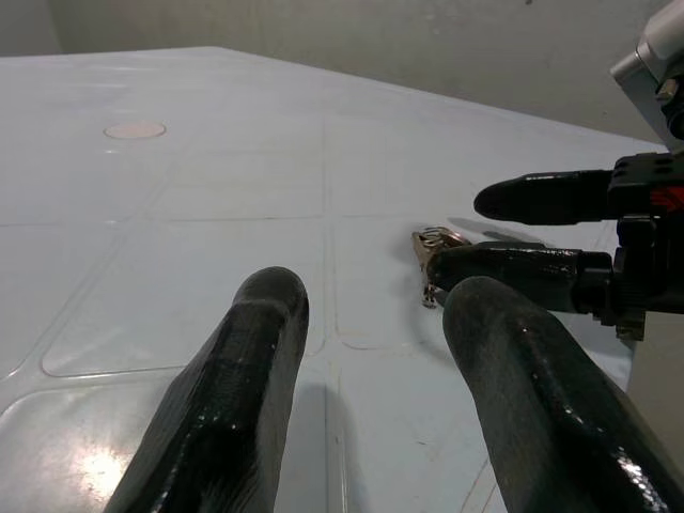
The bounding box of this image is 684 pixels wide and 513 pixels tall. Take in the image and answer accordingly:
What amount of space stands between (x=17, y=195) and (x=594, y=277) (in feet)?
0.98

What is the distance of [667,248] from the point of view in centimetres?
14.9

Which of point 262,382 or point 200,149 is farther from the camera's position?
point 200,149

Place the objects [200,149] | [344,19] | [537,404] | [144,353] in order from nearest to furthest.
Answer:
1. [537,404]
2. [144,353]
3. [200,149]
4. [344,19]

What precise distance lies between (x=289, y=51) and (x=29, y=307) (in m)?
0.83

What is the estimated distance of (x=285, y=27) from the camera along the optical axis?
870 millimetres

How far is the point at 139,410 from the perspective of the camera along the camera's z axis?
0.450 feet

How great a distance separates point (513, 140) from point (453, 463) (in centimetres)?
35.6

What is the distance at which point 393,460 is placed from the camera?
12.8 cm

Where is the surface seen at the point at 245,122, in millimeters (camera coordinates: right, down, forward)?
(-94, -122, 402)

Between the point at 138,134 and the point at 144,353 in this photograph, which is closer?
the point at 144,353

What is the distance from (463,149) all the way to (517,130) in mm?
105

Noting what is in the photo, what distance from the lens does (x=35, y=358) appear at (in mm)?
151

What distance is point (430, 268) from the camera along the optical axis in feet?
0.68

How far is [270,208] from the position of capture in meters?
0.26

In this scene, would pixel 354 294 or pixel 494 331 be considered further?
pixel 354 294

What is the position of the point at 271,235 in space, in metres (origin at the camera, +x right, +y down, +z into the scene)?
(-0.040, -0.010, 0.230)

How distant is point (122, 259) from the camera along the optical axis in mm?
204

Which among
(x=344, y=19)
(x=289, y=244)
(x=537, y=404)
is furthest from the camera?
(x=344, y=19)

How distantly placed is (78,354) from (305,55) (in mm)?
840

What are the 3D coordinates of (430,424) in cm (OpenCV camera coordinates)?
(2.7, 5.5, 13.9)

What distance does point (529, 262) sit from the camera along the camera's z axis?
0.584 ft

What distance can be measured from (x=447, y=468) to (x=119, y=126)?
1.220 feet
